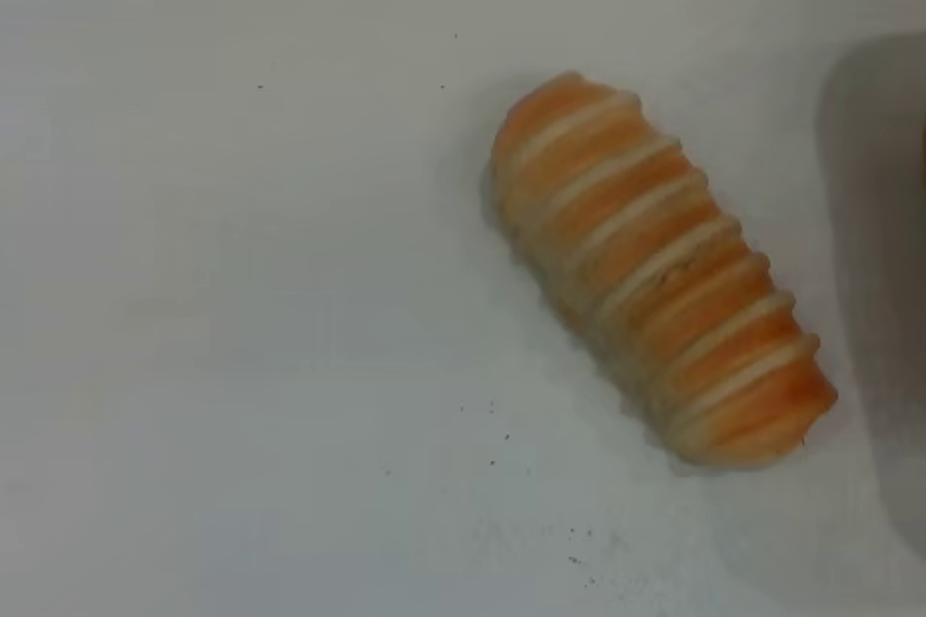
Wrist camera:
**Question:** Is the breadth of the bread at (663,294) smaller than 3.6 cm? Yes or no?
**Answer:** no

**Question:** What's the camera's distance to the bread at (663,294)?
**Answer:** The camera is 38.6 cm from the bread at (663,294).

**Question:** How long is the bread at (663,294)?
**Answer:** It comes to about 14.5 cm.

